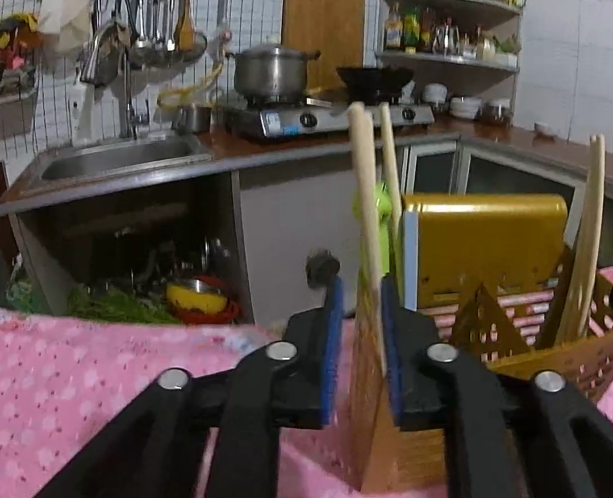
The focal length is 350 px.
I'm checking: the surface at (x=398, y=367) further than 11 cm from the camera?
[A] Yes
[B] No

[B] No

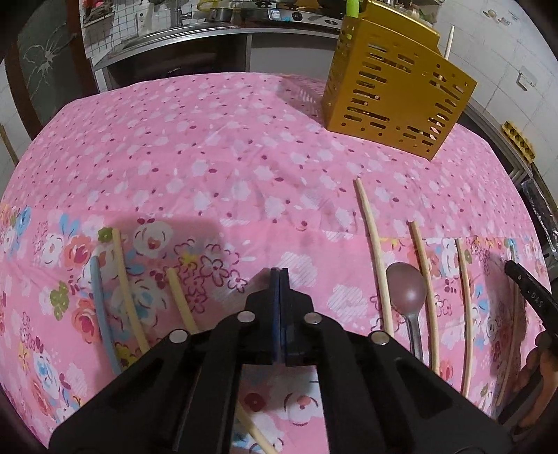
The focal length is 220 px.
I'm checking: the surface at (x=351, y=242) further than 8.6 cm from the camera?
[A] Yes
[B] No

[A] Yes

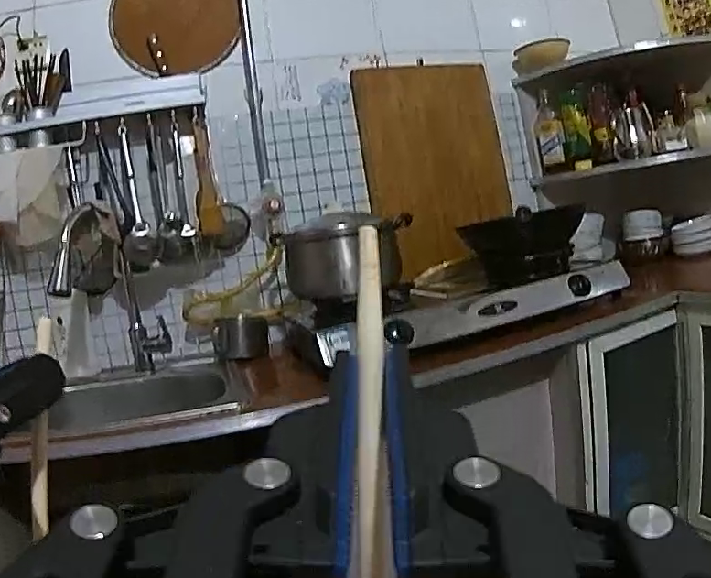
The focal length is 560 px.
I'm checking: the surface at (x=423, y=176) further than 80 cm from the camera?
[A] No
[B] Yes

[B] Yes

